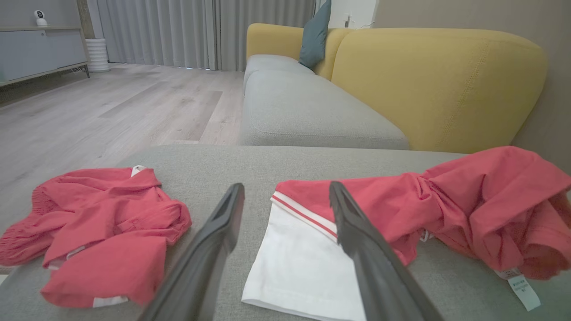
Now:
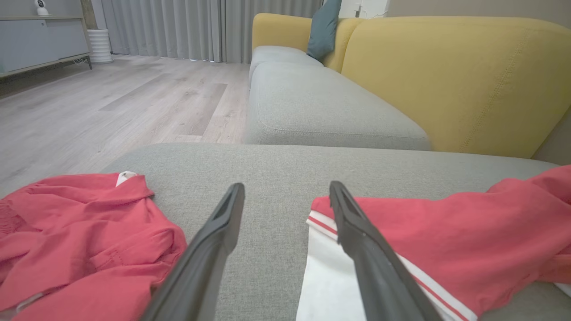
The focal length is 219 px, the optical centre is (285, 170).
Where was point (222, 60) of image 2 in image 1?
[217, 68]
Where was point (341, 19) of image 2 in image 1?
[331, 30]
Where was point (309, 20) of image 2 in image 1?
[301, 30]
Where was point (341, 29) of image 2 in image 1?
[330, 39]
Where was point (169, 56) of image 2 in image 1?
[166, 64]
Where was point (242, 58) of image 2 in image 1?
[237, 66]
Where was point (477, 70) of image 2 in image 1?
[447, 77]
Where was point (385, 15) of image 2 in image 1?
[372, 26]
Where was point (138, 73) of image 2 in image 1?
[135, 81]
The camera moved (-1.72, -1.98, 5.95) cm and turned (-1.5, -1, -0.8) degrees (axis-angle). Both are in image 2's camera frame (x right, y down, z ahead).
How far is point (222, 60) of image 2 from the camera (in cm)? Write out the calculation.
Same point in image 1: (217, 68)
Lens distortion: small
Without the rotation = (217, 68) rotated by (1.5, 1, 0.8) degrees = (222, 61)
Disparity in y = 61 - 60 = 1 px, too small to triangulate
Depth ≈ 337.6 cm
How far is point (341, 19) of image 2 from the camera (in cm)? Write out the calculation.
Same point in image 1: (331, 30)
Lens distortion: small
Without the rotation = (331, 30) rotated by (1.5, 1, 0.8) degrees = (338, 22)
Disparity in x = 338 - 341 = -3 px, too small to triangulate
Depth ≈ 165.3 cm
